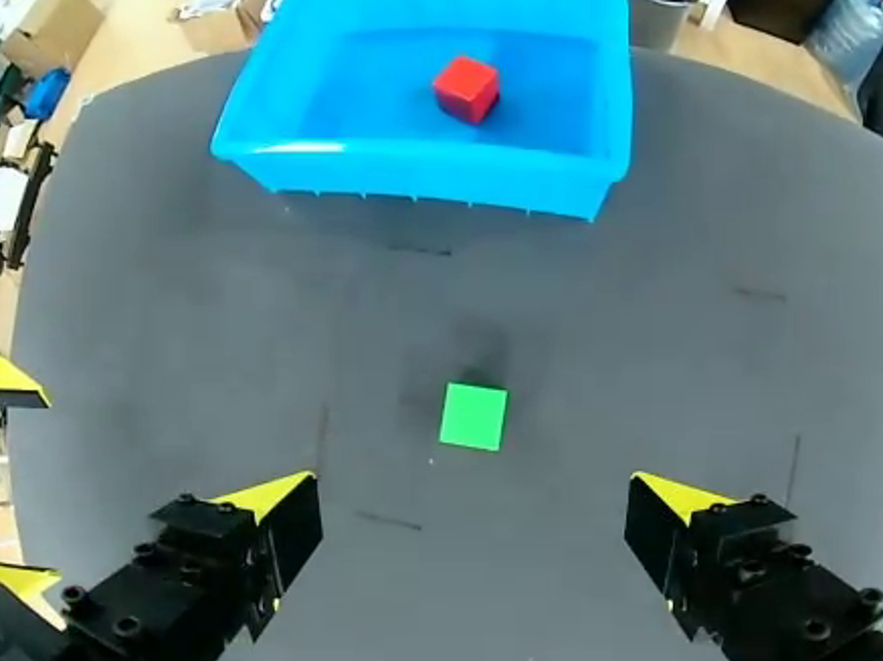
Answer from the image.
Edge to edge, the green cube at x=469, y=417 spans 3.0 centimeters.
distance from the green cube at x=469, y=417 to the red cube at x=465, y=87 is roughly 18.4 centimeters
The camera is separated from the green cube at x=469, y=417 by 20.2 centimeters.
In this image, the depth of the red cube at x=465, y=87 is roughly 22.1 centimeters.
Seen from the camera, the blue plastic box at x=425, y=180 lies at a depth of 21.9 centimeters.
